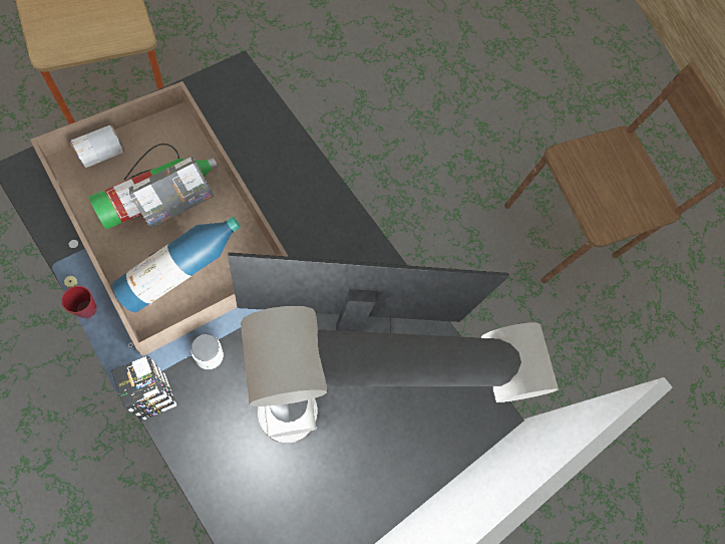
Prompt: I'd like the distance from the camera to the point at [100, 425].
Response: The range from the camera to the point at [100, 425] is 2.17 m.

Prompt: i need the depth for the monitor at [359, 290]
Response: The monitor at [359, 290] has a depth from the camera of 1.23 m.

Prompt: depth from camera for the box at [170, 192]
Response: The scene depth at the box at [170, 192] is 1.41 m.

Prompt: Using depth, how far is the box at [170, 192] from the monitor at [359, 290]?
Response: The straight-line distance between the box at [170, 192] and the monitor at [359, 290] is 0.53 m.

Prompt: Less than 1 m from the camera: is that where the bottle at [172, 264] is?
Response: no

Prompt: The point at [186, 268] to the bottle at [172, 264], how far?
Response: The direct distance between the point at [186, 268] and the bottle at [172, 264] works out to 0.03 m.

